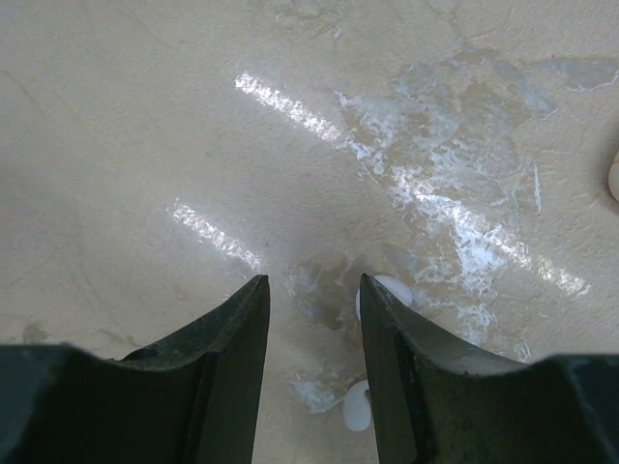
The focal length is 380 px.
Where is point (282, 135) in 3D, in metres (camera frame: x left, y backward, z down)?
(0.016, -0.182, -0.049)

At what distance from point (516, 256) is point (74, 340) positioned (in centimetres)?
23.1

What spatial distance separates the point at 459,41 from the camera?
16.6 centimetres

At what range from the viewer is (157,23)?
0.19 m

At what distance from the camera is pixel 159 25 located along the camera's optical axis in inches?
7.52

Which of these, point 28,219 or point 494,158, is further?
point 28,219

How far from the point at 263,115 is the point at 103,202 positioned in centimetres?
9.9

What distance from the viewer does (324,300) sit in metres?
0.18

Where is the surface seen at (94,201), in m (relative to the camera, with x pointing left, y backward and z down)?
(0.119, -0.202, -0.019)

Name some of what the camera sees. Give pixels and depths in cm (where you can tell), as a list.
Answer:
- bench [145,145]: 19.5 cm
- wireless bluetooth earbuds [392,289]

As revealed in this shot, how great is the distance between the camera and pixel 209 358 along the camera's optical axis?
0.07m

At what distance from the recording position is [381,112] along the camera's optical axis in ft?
0.57

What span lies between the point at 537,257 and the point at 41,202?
254mm

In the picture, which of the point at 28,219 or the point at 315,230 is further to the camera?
the point at 28,219

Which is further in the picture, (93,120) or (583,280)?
(93,120)

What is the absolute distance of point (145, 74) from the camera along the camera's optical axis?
194mm

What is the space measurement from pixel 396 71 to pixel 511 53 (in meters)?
0.05

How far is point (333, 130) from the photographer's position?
0.18 m
